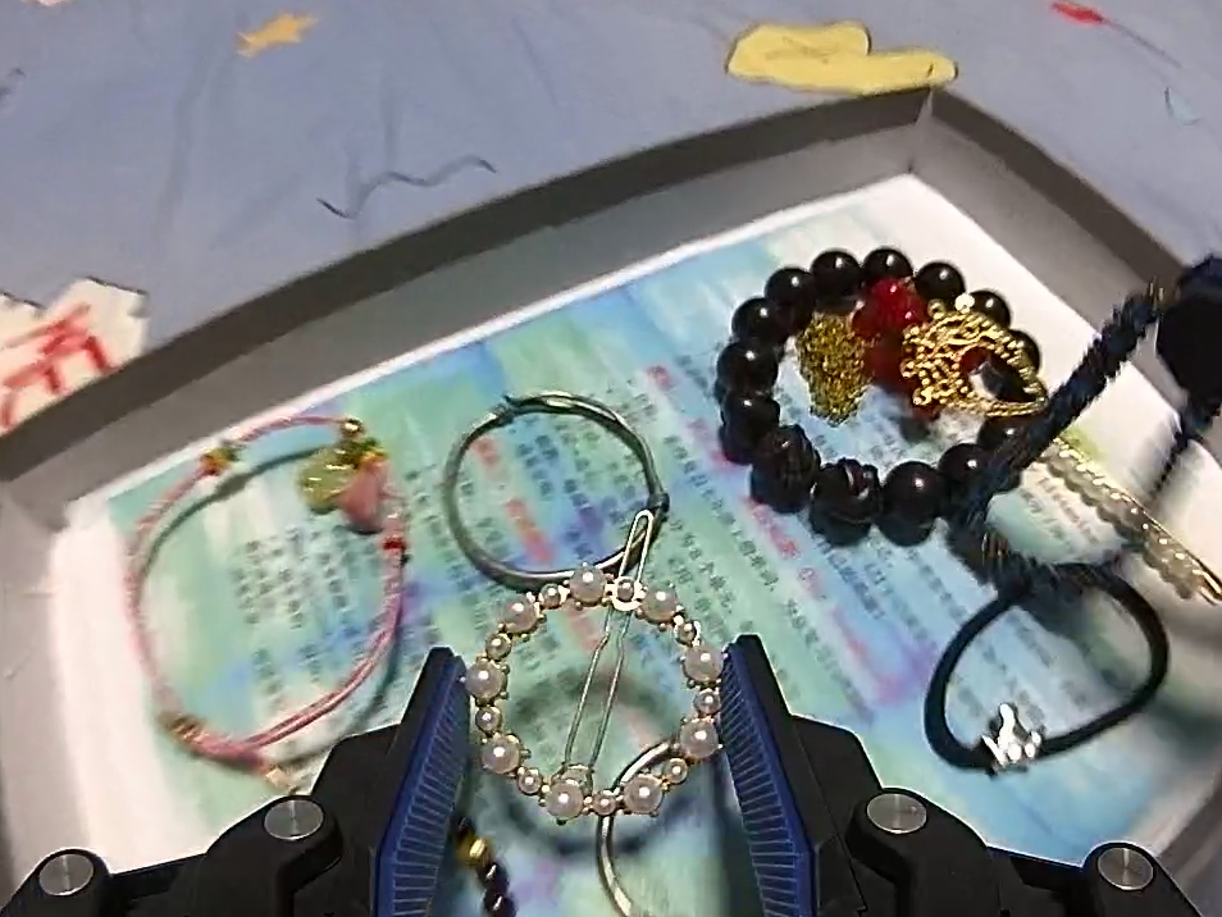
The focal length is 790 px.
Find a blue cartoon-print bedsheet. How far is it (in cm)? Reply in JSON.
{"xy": [252, 81], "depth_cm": 30.4}
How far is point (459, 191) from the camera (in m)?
0.236
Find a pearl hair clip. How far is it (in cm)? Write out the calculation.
Pixel: (623, 596)
Opposite edges: (487, 771), (698, 628)
Apparent span = √((698 − 487)² + (771 − 628)²) = 255 px
True span ≈ 4.0 cm
Distance = focal length × true span ÷ apparent span = 790 × 4.0 ÷ 255 = 12.4 cm
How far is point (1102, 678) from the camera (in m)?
0.139
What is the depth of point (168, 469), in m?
0.174
